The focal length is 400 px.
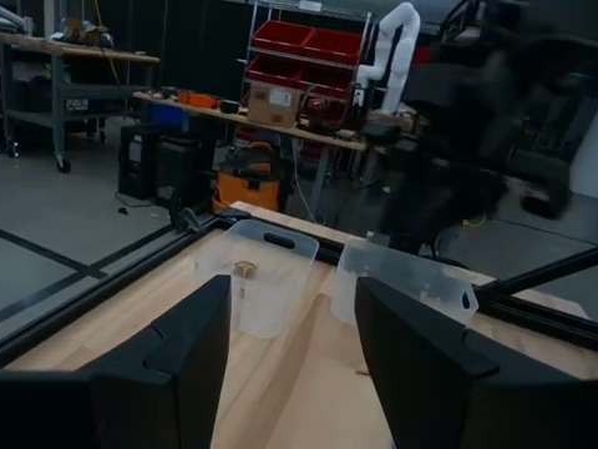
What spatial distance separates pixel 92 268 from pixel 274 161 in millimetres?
1464

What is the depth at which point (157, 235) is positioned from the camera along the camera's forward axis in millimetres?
2578

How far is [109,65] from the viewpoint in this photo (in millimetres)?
3485

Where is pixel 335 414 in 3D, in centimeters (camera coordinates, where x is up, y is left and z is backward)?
(-20.4, -3.9, -43.5)

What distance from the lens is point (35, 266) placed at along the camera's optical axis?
6.387 ft

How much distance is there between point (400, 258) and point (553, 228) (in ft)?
14.05

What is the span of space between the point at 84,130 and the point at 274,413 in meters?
4.39

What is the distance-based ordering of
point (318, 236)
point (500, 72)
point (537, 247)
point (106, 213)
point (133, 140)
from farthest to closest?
point (537, 247) > point (133, 140) > point (106, 213) > point (318, 236) > point (500, 72)

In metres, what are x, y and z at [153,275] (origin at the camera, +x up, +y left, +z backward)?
(-0.078, 0.225, -0.606)

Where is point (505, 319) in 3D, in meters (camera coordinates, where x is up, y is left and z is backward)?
(-0.163, -0.349, -0.714)

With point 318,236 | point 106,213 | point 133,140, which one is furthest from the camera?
point 133,140

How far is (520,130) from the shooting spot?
34.9 cm

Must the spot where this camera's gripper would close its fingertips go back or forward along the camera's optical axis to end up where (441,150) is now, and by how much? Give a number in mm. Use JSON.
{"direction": "forward", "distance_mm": 249}

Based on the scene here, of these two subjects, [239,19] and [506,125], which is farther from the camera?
[239,19]

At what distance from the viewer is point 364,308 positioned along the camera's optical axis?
0.325 ft

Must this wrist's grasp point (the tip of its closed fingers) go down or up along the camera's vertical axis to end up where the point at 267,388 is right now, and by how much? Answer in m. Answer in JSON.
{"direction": "down", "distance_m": 0.163}

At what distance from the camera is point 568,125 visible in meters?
4.79

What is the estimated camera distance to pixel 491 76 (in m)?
0.33

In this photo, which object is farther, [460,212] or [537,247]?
[537,247]

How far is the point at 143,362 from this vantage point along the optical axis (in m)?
0.06

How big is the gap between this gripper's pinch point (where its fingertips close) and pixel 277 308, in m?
0.49

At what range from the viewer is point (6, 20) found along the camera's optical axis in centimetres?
312.7

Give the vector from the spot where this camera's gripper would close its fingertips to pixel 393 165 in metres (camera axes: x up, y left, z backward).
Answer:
(0.074, -0.085, -0.271)

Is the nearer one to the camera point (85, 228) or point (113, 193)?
point (85, 228)

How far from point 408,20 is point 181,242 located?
2.07 metres

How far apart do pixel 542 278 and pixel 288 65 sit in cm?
335.8

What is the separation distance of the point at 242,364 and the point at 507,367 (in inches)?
17.47
